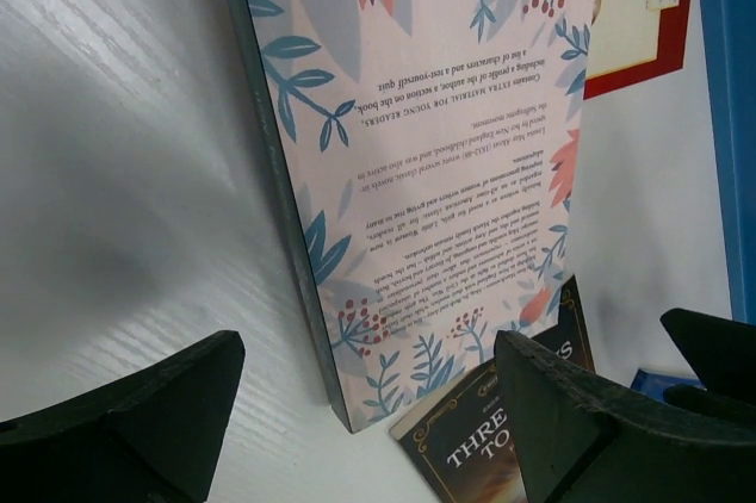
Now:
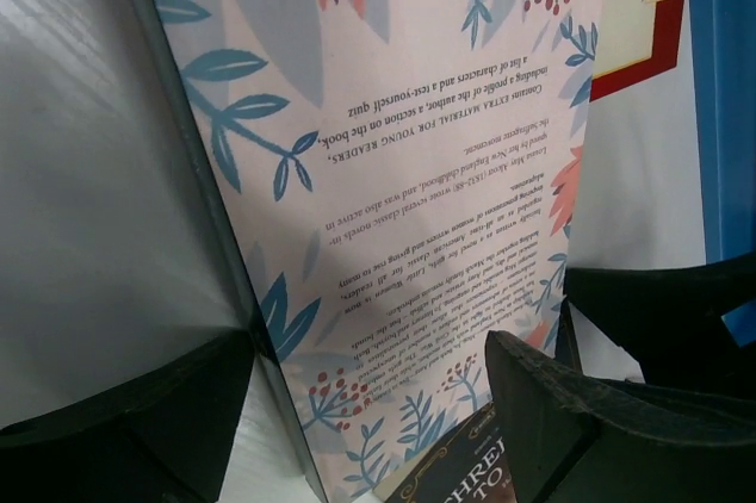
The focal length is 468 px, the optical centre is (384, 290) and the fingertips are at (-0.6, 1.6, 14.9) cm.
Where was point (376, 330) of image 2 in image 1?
[395, 270]
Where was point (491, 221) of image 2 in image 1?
[496, 187]
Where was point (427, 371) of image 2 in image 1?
[438, 315]
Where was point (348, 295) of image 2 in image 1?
[373, 235]
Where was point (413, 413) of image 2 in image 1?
[425, 352]
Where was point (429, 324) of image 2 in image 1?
[441, 273]
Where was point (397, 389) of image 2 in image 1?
[412, 327]
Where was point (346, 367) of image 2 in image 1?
[369, 299]
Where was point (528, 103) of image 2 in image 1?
[528, 89]
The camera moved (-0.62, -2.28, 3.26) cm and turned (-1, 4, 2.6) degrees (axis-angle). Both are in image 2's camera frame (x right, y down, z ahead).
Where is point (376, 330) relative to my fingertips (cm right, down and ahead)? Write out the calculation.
Match in image 1: (395, 270)
Lens distortion: small
Without the rotation = (395, 270) rotated by (1, -4, -2.6) degrees = (361, 262)
Parallax in y = 262 - 330 = -68 px
Pixels from centre = 262 - 290 = -28 px
Depth = (focal length · move down - pixels from centre · move ahead) / parallax = (468 · (-2.28) - (-28) · 3.26) / (-68) = (-1067.04 - (-91.28)) / (-68) = -975.76 / (-68) = 14.3 cm
Right of the camera = (x - centre x) · depth / focal length = (376 - 384) · 14.3 / 468 = -0.2 cm
Down from the camera = (y - centre y) · depth / focal length = (330 - 290) · 14.3 / 468 = 1.2 cm
From the fingertips = (right, down, depth) - fingertips = (-0.2, 1.2, 14.3) - (-0.6, 1.6, 14.9) = (0.4, -0.4, -0.6) cm
Between the fingers? yes
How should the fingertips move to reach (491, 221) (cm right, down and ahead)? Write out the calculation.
Match in image 1: (496, 187)
Lens distortion: small
Without the rotation = (496, 187) rotated by (1, -4, -2.6) degrees = (457, 176)
Parallax in y = 176 - 221 = -45 px
Pixels from centre = 176 - 290 = -114 px
Depth = (focal length · move down - pixels from centre · move ahead) / parallax = (468 · (-2.28) - (-114) · 3.26) / (-45) = (-1067.04 - (-371.64)) / (-45) = -695.4 / (-45) = 15.5 cm
Right of the camera = (x - centre x) · depth / focal length = (491 - 384) · 15.5 / 468 = 3.5 cm
Down from the camera = (y - centre y) · depth / focal length = (221 - 290) · 15.5 / 468 = -2.3 cm
From the fingertips = (right, down, depth) - fingertips = (3.5, -2.3, 15.5) - (-0.6, 1.6, 14.9) = (4.1, -3.9, 0.6) cm
Between the fingers? no
